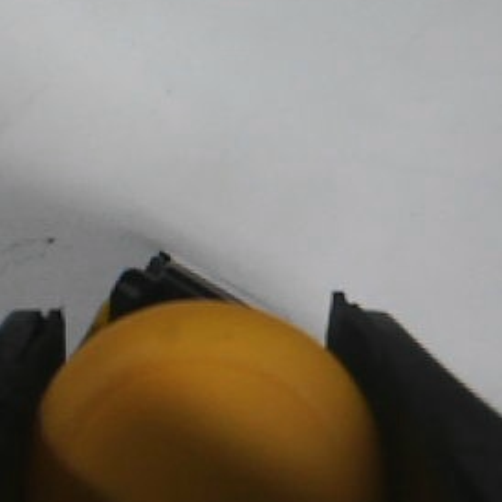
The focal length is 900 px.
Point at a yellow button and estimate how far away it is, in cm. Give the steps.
Position in the image: (209, 471)
Edges: (33, 450), (378, 450)
Apparent size = 378 − 33 = 345 px
True size ≈ 3.8 cm
Distance = focal length × true size / apparent size = 900 × 3.8 / 345 = 9.9 cm
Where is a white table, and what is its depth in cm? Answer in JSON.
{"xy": [246, 43], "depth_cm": 20.0}
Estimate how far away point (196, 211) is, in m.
0.197
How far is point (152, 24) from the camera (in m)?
0.195
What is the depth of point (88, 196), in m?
0.192
